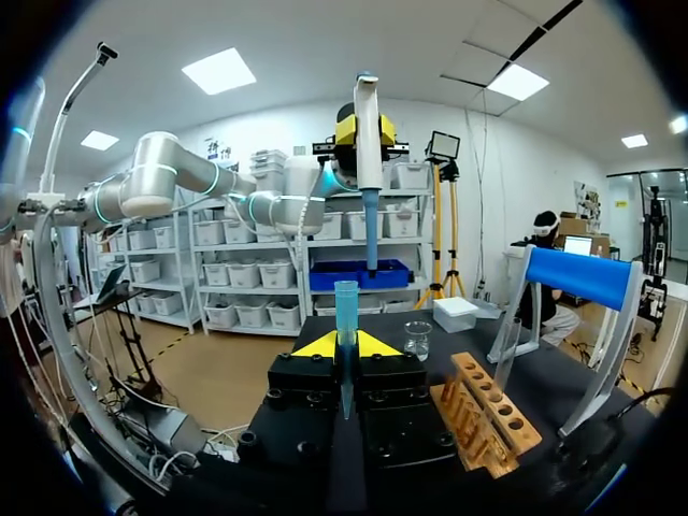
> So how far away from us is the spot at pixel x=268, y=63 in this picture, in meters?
It's about 1.47m away.
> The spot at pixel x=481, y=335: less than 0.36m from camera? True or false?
false
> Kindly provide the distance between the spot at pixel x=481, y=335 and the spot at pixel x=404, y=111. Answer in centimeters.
Somewhere around 261cm.
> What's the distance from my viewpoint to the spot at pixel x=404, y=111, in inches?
Roughly 90in from the viewpoint.
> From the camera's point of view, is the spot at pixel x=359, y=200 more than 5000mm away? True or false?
false
